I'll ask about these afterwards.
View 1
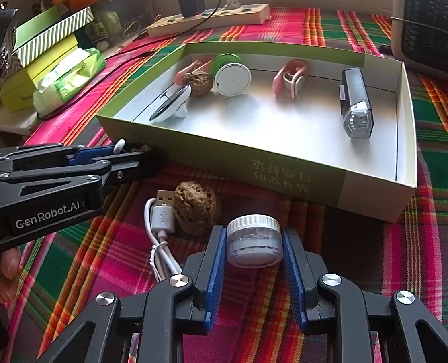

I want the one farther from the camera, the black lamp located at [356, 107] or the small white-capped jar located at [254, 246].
the black lamp
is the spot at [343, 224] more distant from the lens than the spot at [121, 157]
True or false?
false
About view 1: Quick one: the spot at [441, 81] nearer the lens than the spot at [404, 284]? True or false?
false
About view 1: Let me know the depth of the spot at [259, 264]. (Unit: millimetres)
about 111 mm
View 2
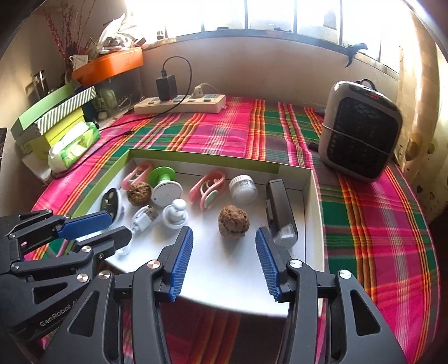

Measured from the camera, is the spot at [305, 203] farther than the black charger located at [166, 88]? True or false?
false
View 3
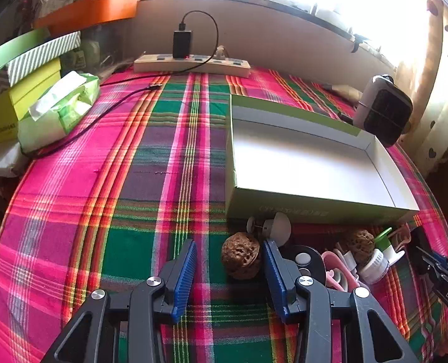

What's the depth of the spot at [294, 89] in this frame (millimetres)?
about 392 mm
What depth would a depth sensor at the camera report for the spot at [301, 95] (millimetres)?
about 371 mm
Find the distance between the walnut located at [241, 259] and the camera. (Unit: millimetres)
about 105 mm
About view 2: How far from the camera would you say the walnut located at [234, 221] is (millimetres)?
about 141 mm
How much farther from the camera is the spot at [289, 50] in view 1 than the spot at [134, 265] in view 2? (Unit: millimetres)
71 mm
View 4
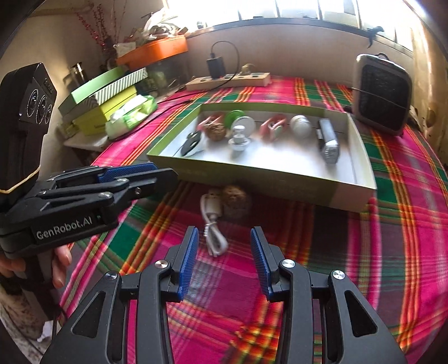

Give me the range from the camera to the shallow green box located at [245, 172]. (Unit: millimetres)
about 147 mm
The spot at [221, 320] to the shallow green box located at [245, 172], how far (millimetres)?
about 122 mm
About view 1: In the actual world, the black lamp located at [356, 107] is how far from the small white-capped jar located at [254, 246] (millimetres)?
about 116 mm
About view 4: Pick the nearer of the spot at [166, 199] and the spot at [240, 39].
the spot at [166, 199]
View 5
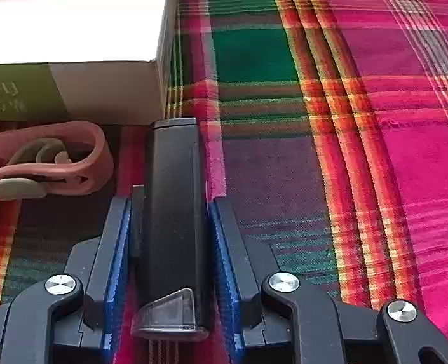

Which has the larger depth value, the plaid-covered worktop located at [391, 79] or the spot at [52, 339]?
the plaid-covered worktop located at [391, 79]
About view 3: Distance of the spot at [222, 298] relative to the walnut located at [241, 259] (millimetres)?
about 31 mm
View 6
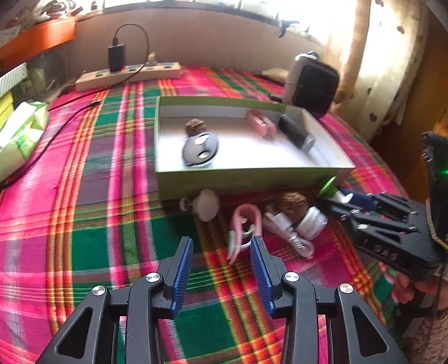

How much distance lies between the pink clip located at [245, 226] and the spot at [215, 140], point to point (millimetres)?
about 94 mm
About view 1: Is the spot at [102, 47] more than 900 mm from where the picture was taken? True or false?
false
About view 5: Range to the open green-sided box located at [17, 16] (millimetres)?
about 183 mm
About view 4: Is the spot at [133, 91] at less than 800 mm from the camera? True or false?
true
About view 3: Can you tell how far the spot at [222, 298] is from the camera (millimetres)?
about 105 mm
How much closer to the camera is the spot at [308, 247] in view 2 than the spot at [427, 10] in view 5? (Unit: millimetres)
61 mm
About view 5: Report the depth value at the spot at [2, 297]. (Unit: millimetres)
about 114 mm
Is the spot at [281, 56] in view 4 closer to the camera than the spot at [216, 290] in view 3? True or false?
false
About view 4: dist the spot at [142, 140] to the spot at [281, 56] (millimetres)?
about 506 mm
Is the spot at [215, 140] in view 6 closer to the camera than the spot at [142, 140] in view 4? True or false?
true
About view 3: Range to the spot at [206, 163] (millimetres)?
about 179 mm
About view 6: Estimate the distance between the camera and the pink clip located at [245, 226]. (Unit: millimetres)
about 148 mm
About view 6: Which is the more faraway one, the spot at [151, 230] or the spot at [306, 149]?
the spot at [306, 149]
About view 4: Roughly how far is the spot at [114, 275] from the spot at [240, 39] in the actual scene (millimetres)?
about 681 mm
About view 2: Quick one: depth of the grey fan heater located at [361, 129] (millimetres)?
about 156 mm
